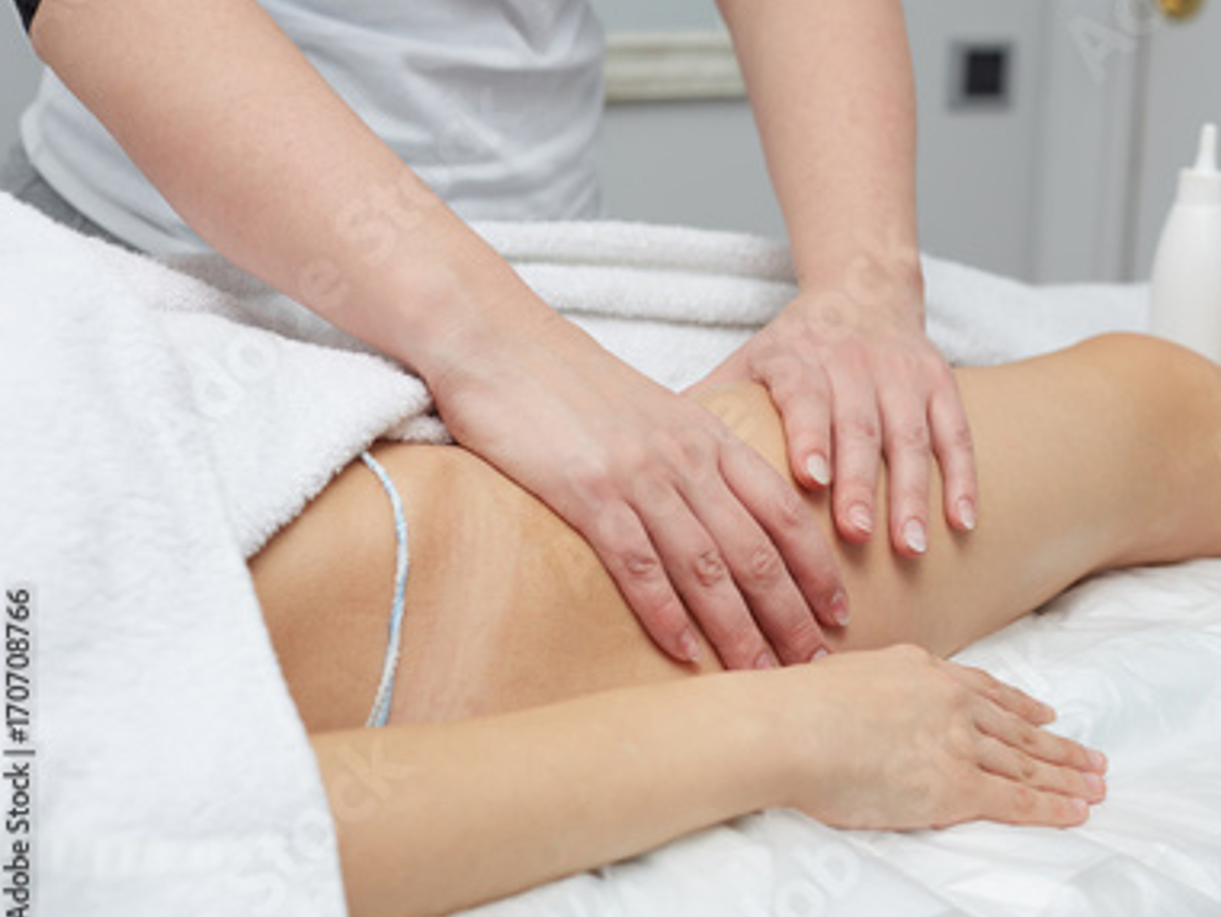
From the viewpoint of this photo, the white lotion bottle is 1.8 metres away.
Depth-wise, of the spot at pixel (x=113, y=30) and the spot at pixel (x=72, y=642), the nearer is the spot at pixel (x=72, y=642).
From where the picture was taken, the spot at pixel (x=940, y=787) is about 1.2 metres away.
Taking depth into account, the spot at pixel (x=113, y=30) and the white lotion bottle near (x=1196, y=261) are 0.8 metres apart.
